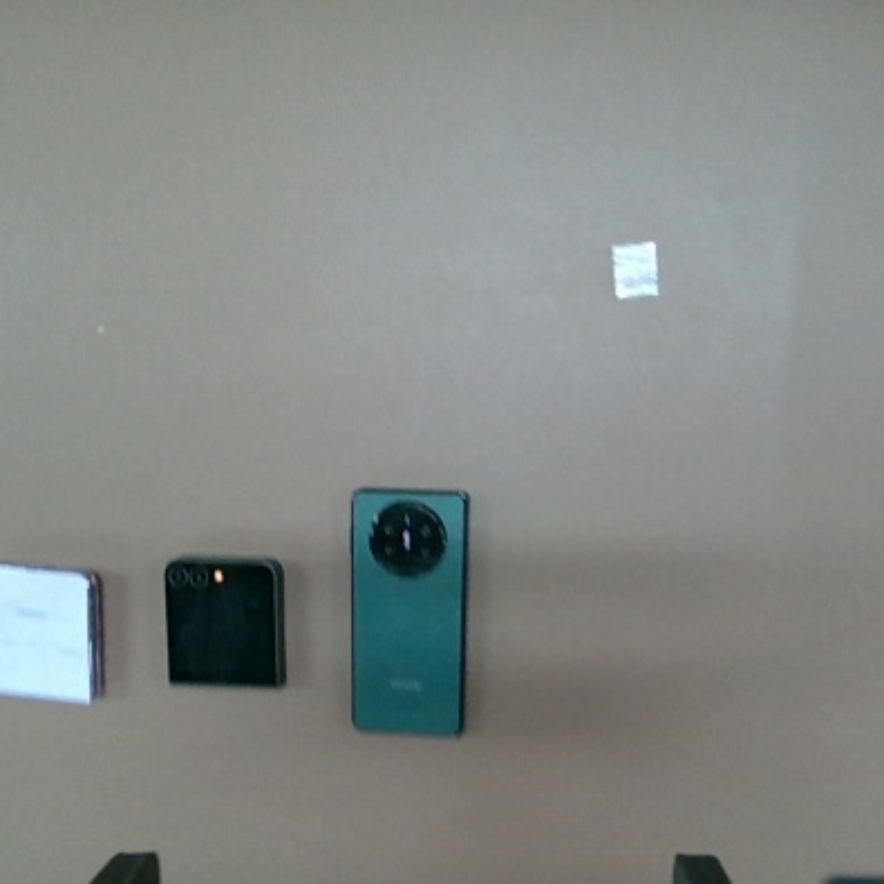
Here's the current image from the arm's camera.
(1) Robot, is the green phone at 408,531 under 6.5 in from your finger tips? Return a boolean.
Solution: false
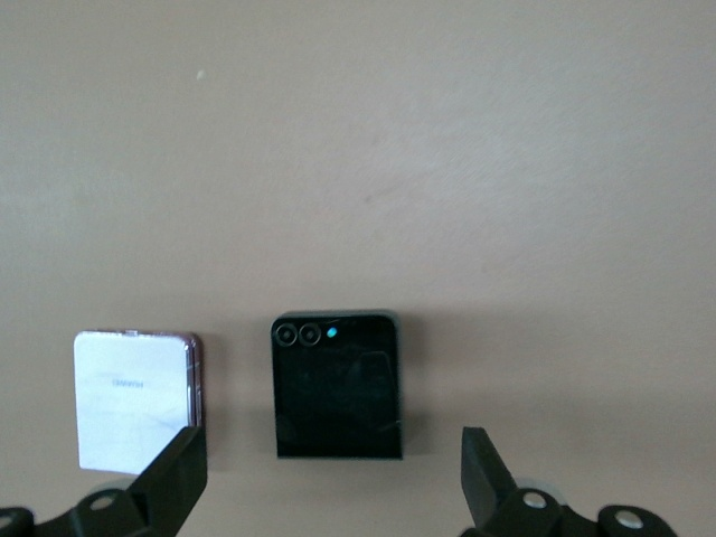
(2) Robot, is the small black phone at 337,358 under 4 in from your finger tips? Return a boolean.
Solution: true
